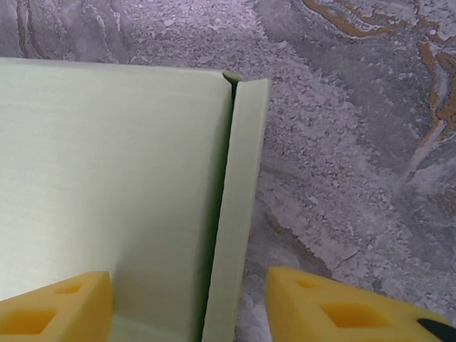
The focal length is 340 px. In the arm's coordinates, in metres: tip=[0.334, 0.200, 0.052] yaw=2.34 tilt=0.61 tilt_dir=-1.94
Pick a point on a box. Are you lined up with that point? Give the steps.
Box: at (55, 171)
Going straight down, the gripper lands at: (188, 284)
Offset right in the image: about -0.038 m
Offset up in the image: about 0.033 m
Image right, in the arm's axes = (cos(yaw), sin(yaw)) = (cos(2.34), sin(2.34)) = (-0.696, 0.718)
Image up, in the arm's axes = (-sin(yaw), cos(yaw)) = (-0.718, -0.696)
Move = offset right * image right + offset up * image up = -0.038 * (-0.696, 0.718) + 0.033 * (-0.718, -0.696) = (0.003, -0.050) m
Goal = tip + move = (0.334, 0.200) + (0.003, -0.050) = (0.337, 0.150) m
Length of the move = sqrt(0.003^2 + (-0.050)^2) = 0.050 m
Lined up (within 0.02 m)? 0.050 >= 0.02, so no
